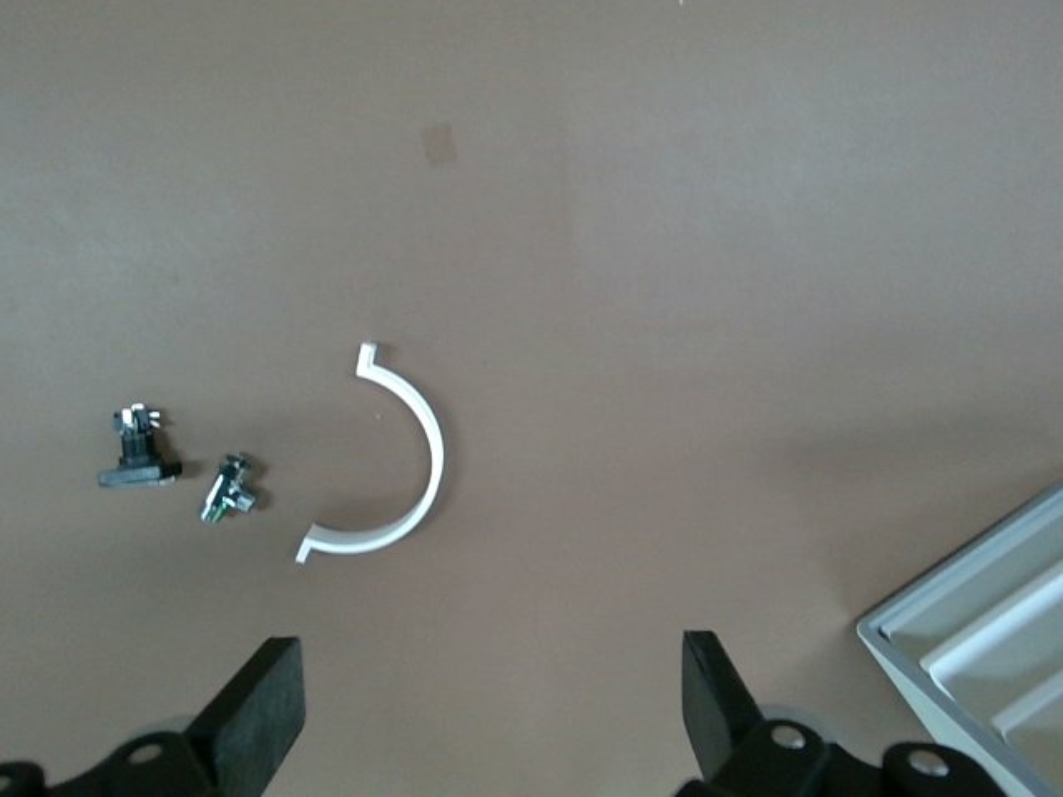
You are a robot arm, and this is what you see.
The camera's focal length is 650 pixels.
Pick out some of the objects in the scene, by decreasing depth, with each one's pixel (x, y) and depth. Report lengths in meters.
- white curved plastic part: [318, 538]; 0.541 m
- small metal connector: [226, 492]; 0.529 m
- gray plastic tray: [974, 643]; 0.510 m

